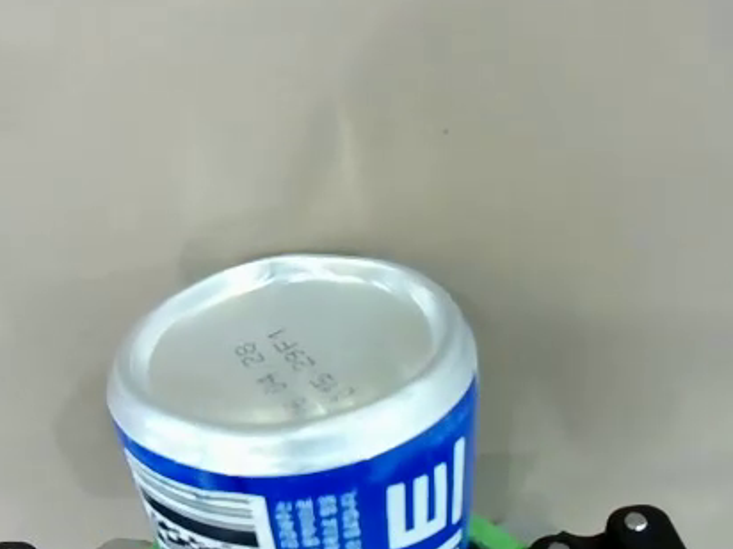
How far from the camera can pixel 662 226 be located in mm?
109

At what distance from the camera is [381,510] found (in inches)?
3.12

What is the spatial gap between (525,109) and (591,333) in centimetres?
4.9

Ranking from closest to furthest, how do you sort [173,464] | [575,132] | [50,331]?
[173,464]
[575,132]
[50,331]

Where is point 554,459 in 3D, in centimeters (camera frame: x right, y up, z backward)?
(4.5, -4.3, -14.2)

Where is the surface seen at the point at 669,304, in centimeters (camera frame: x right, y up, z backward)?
(6.1, -0.6, -11.8)

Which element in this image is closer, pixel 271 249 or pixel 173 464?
pixel 173 464

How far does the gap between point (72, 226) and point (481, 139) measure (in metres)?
0.073

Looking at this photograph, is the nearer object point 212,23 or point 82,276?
point 212,23

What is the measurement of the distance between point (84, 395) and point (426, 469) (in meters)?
0.086

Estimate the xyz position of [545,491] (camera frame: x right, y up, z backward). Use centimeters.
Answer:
(4.5, -5.4, -14.9)

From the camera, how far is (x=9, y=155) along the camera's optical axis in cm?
9.9

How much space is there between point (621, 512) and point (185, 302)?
8.5 centimetres

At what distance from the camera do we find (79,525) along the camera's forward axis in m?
0.158

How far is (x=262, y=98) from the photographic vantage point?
0.096 meters

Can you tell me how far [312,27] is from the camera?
0.090 metres

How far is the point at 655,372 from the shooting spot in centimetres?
12.8

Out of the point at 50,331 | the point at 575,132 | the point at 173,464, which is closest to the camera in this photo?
the point at 173,464

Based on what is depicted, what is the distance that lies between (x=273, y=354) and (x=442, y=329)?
0.075 feet

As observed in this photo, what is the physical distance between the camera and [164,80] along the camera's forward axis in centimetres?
9.4

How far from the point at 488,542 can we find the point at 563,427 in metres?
0.038

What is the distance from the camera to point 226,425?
0.242ft

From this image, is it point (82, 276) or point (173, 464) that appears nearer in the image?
point (173, 464)
